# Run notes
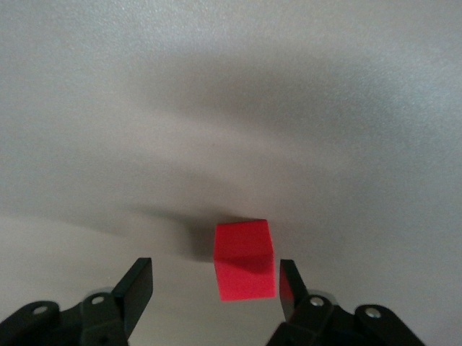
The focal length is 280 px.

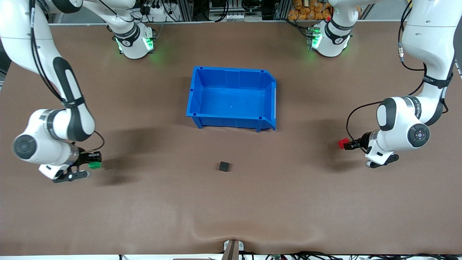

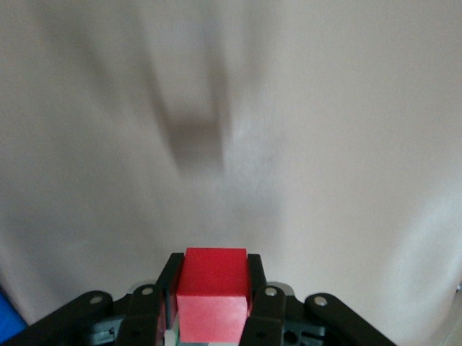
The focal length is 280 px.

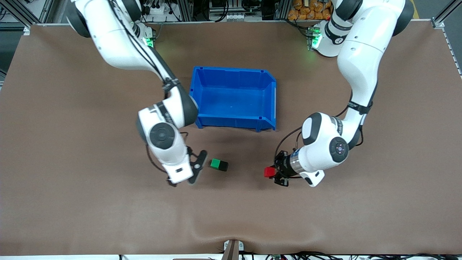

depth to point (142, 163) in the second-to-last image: 211 mm.
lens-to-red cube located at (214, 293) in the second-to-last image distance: 123 mm.
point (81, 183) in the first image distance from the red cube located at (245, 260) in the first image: 106 mm.
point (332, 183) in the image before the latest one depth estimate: 229 mm.
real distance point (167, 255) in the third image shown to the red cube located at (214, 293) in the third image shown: 156 mm.
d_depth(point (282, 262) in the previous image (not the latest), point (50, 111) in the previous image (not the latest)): 96 mm.
